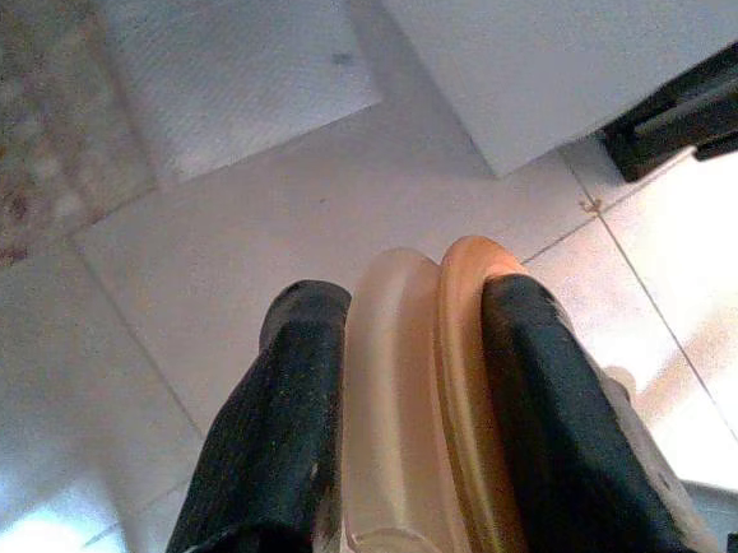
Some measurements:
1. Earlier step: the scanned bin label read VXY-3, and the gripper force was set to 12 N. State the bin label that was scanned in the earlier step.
The scanned bin label was VXY-3.
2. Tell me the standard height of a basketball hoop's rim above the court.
A standard basketball rim is 10 feet, or about 3.05 metres, above the court.
3. Relative to the camera, is the spot at (x=17, y=275) nearer than the spot at (x=631, y=69)? (Y/N)
N
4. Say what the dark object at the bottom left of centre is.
It is one of the gripper's dark fingers.
5. The grey mat at (x=231, y=61) is how far from the camera? Answer in cm. Digits only.
64.9
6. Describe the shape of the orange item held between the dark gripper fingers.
Long with a rounded end
7. Find the distance between the spot at (x=681, y=215) and the camera. Answer in cm. Digits only.
69.5
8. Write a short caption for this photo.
A gripper with dark fingers holds a pale item and an orange item above a tiled floor.
